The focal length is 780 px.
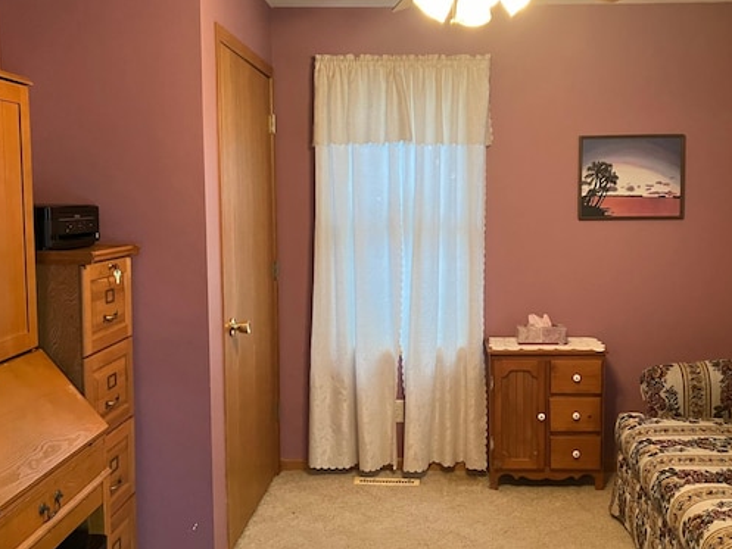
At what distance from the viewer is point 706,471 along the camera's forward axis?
9.32 ft

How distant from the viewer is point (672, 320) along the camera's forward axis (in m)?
4.09

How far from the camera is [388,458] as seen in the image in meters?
4.17

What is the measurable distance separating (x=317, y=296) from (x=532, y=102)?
4.97 feet

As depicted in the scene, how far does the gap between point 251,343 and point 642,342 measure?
2.06 metres

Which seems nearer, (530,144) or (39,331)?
(39,331)

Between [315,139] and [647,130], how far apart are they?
1.72m

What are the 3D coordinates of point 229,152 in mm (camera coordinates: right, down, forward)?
(-562, -503, 3251)

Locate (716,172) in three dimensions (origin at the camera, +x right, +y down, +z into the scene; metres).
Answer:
(1.83, -0.53, 4.01)

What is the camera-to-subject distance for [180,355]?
118 inches

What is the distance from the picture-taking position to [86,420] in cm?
247

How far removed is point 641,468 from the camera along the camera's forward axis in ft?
10.2

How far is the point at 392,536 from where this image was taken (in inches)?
135

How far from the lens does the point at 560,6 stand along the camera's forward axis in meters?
3.98

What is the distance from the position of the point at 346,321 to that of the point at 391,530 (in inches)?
43.9

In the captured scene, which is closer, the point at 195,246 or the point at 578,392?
the point at 195,246

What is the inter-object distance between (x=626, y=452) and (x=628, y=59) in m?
2.00

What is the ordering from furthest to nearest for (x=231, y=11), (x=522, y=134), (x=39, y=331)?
1. (x=522, y=134)
2. (x=231, y=11)
3. (x=39, y=331)

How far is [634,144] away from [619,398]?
1.35 metres

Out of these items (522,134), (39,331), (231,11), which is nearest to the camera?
(39,331)

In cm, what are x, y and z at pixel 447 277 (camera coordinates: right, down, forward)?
(42, 2, 408)

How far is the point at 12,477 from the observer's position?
6.66ft

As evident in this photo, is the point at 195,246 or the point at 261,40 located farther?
the point at 261,40
